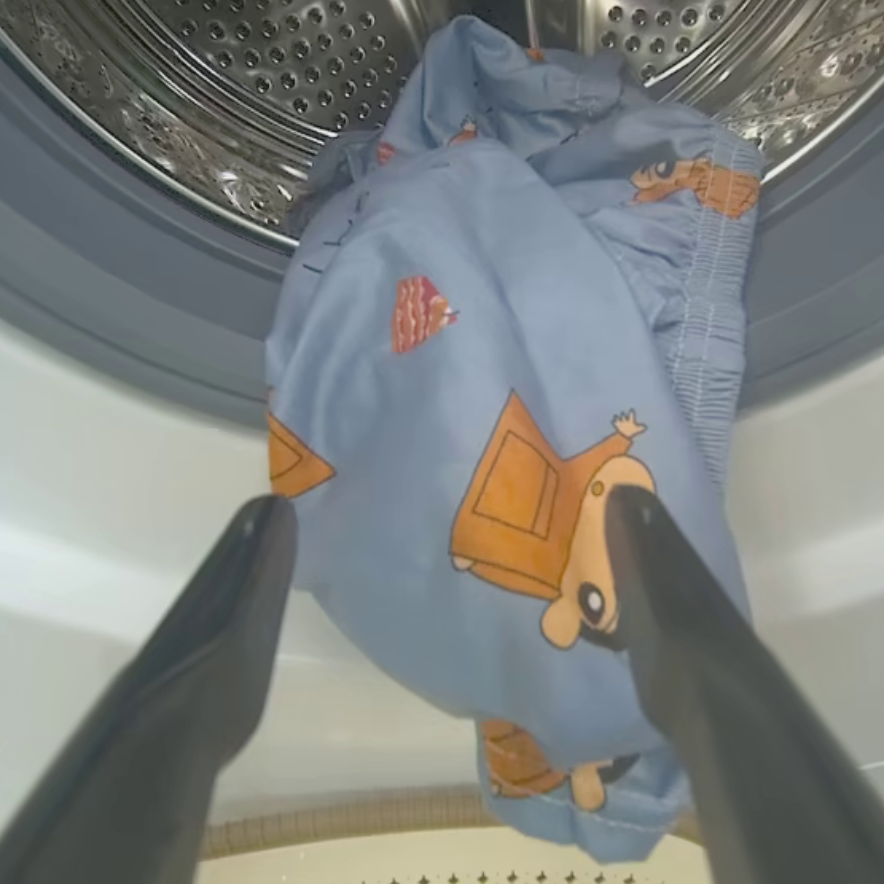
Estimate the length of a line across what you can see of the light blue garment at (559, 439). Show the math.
True size ≈ 10.2 cm
Opposite edges: (271, 429), (725, 445)
Size in pixels = sqrt((725 - 271)^2 + (445 - 429)^2) = 454 px
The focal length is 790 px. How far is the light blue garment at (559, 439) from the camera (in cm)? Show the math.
Depth = focal length * true size / size in pixels = 790 * 10.2 / 454 = 17.7 cm
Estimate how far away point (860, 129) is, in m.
0.22
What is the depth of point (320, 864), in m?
0.30
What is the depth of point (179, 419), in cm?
19.9
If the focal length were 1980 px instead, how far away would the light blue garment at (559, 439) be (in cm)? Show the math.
Depth = focal length * true size / size in pixels = 1980 * 10.2 / 454 = 44.5 cm
